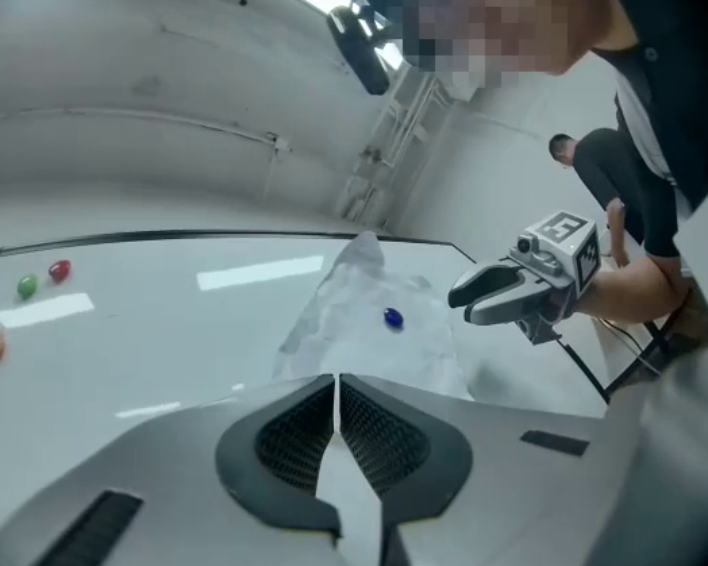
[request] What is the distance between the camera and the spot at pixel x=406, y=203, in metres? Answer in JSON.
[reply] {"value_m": 2.555}
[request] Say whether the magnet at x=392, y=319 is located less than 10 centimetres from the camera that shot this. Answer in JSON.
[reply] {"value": false}
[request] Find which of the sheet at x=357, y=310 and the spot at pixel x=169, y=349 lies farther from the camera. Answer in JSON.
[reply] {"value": "sheet at x=357, y=310"}
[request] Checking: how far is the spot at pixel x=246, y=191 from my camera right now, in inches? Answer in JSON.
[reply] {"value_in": 57.3}
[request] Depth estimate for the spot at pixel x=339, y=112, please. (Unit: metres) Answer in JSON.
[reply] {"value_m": 1.469}
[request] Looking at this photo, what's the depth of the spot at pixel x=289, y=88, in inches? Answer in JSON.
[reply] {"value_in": 44.8}
